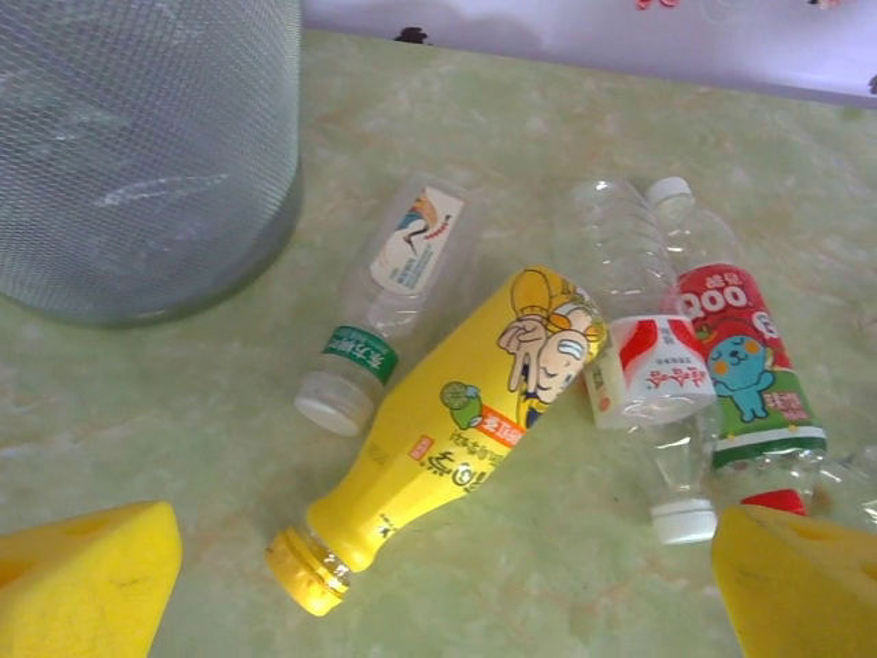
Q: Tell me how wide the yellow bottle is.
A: 6.4 cm.
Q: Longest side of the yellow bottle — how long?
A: 20.6 cm.
